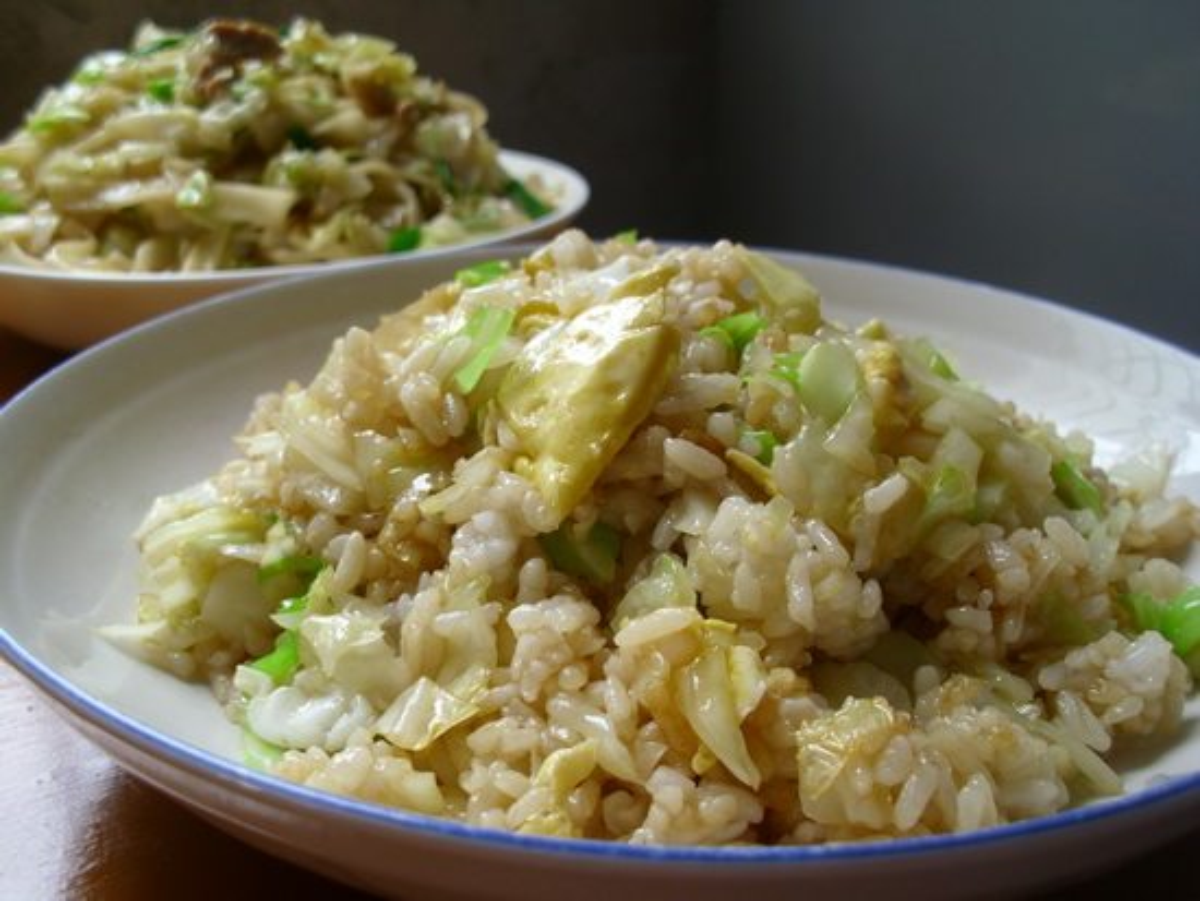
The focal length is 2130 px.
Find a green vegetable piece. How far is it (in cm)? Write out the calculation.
Pixel: (784, 293)
Edge pixels: (740, 247), (817, 326)
Span in pixels = √((817 - 740)² + (326 - 247)²) = 110 px
Real span ≈ 1.9 cm
Distance from the camera = focal length · real span / span in pixels = 2130 · 1.9 / 110 = 36.8 cm
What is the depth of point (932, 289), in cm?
45.6
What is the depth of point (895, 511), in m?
0.33
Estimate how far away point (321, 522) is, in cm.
35.2
